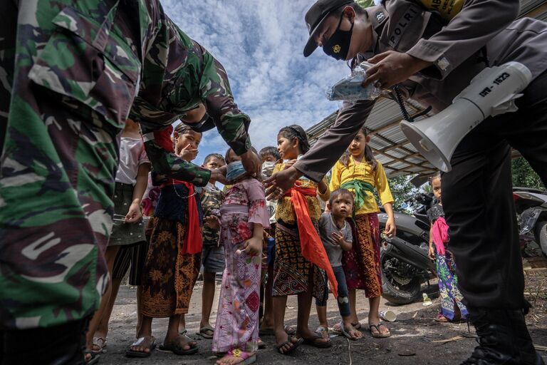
> Quick check: how far is the black boot at <501, 338> from the military camouflage sleeve at <223, 105>? Reply in plain English.
approx 1.19 m
> Quick check: how far is the red and orange scarf at <310, 234> from the parked motorcycle at <407, 254>? Reply in plain English.
approx 1.51 m
> Quick check: how far is the spot at <249, 215> from the packaged face mask at <354, 86>? Reply in plain English.
approx 0.77 m
> Quick check: how far is the spot at <168, 254> from the spot at <500, 215>? Reply in plain English.
approx 1.44 m
> how much further back is the spot at <249, 215> compared to the military camouflage sleeve at <223, 105>
Reply in plain English.
By about 0.52 m.
